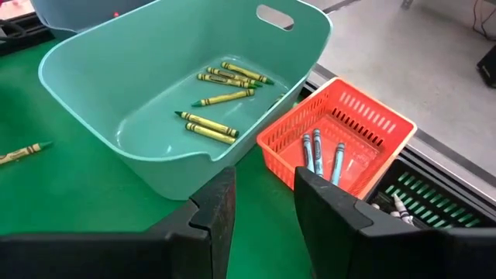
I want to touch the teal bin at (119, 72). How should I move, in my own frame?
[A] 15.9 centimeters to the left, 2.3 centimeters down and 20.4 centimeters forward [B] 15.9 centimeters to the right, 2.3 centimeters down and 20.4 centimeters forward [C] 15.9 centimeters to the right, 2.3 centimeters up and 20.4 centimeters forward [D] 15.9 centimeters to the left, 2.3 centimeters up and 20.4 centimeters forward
[D] 15.9 centimeters to the left, 2.3 centimeters up and 20.4 centimeters forward
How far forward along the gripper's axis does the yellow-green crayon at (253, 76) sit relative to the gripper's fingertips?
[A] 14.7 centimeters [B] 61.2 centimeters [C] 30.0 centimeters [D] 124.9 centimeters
[C] 30.0 centimeters
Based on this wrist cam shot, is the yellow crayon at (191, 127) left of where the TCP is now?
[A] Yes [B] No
[A] Yes
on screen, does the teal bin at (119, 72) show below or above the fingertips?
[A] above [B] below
[A] above
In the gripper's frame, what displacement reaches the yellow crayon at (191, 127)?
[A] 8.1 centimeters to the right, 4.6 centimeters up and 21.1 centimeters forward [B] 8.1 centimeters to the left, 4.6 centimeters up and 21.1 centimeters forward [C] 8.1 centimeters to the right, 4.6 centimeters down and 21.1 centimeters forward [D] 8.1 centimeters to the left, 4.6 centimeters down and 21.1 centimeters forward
[D] 8.1 centimeters to the left, 4.6 centimeters down and 21.1 centimeters forward
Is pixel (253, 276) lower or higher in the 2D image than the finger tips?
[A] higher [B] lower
[B] lower
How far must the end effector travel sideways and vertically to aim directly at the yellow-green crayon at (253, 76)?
0.0 centimeters to the left and 0.7 centimeters up.
